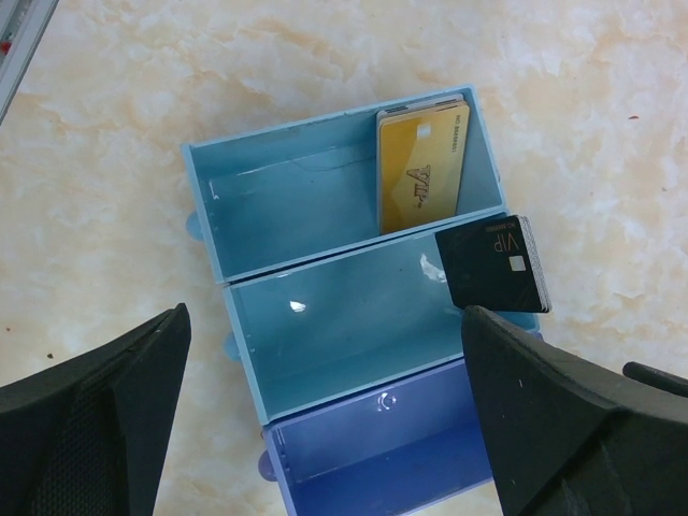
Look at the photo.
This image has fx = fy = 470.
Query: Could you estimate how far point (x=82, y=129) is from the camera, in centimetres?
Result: 29.3 centimetres
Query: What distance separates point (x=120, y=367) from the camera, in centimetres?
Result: 9.7 centimetres
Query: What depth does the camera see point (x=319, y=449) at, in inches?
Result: 12.5 inches
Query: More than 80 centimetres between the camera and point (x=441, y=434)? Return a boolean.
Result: False
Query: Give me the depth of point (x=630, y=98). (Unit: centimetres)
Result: 36.9 centimetres
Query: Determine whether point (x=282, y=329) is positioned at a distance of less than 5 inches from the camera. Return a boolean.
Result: False
